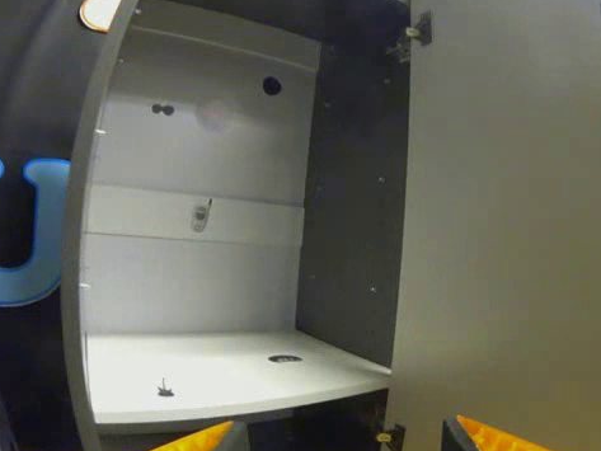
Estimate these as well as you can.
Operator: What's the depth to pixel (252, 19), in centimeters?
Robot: 64.1 cm.
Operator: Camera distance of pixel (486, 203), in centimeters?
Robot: 37.8 cm.
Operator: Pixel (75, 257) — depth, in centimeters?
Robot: 27.4 cm.
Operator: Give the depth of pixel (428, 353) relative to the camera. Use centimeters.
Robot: 41.8 cm.
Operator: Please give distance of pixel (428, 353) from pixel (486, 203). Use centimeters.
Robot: 19.9 cm.
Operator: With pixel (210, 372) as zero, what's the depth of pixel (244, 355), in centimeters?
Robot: 9.0 cm.
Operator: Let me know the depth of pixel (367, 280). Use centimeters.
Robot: 54.0 cm.
